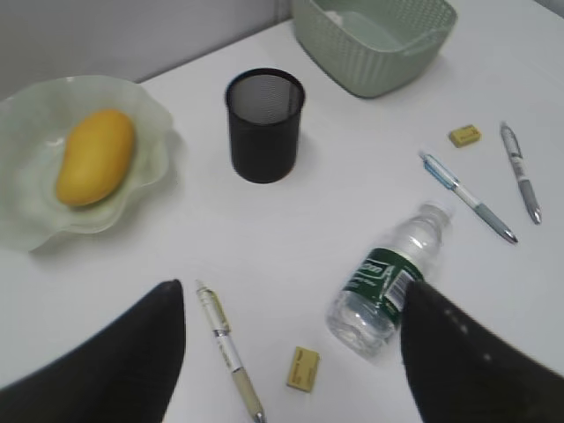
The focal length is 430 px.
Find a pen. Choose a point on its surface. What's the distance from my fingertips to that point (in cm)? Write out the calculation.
Where the fingertips would meet: pixel (290, 309), depth ≈ 12.0 cm
Pen: pixel (445, 176), depth ≈ 49.6 cm
Ahead = object depth - fingertip depth = 49.6 - 12.0 = 37.6 cm
Right of the fingertips ≈ 18.4 cm
Down from the fingertips ≈ -5.3 cm
Total distance = √(ahead² + right² + down²) = √(37.6² + 18.4² + (-5.3)²) = 42.2 cm
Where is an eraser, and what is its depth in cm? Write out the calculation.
Pixel: (306, 359)
Opposite edges: (292, 366), (316, 372)
Span in the image = √((316 - 292)² + (372 - 366)²) = 25 px
Actual span ≈ 2.1 cm
Depth = focal length × actual span / span in the image = 430 × 2.1 / 25 = 36.1 cm
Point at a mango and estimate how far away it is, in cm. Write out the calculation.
Pixel: (99, 150)
Opposite edges: (85, 204), (108, 109)
Span in the image = √((108 - 85)² + (204 - 109)²) = 98 px
Actual span ≈ 10.8 cm
Depth = focal length × actual span / span in the image = 430 × 10.8 / 98 = 47.4 cm
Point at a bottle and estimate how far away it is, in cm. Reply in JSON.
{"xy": [365, 312], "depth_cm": 36.5}
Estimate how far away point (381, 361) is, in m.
0.393
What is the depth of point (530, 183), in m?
0.500
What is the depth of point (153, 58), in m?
0.576
